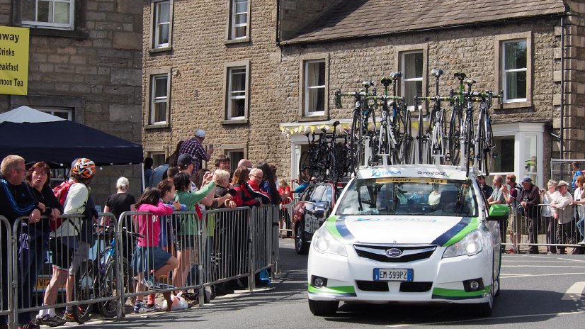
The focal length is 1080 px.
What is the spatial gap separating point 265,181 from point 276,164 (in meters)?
20.8

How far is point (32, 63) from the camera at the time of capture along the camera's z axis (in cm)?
2065

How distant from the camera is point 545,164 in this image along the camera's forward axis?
103 ft

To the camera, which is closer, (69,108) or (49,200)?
(49,200)

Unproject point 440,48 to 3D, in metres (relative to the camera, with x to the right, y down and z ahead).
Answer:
(4.62, -3.62, 33.83)

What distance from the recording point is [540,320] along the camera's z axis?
11.4m

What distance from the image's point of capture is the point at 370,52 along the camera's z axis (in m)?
35.5

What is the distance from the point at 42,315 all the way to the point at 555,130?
892 inches

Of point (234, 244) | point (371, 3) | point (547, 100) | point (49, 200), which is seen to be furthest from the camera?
point (371, 3)

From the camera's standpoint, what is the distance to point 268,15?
38.6m

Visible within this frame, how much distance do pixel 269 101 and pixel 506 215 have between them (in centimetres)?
2657

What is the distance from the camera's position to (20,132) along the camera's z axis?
54.0ft

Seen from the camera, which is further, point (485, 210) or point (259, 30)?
point (259, 30)

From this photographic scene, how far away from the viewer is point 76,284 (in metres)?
11.6

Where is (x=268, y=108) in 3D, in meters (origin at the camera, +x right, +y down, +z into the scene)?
(-0.85, -2.01, 38.59)

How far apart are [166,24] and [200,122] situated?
4396mm

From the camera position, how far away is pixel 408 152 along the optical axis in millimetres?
20064

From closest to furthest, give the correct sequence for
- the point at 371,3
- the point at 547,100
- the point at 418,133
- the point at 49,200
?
the point at 49,200 → the point at 418,133 → the point at 547,100 → the point at 371,3

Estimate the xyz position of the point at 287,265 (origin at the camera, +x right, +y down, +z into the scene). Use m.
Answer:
(-0.08, 1.84, 19.76)

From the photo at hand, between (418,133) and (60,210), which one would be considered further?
(418,133)

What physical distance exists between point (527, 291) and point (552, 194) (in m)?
10.3

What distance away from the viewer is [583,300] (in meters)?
13.4

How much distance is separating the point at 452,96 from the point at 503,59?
1228 centimetres
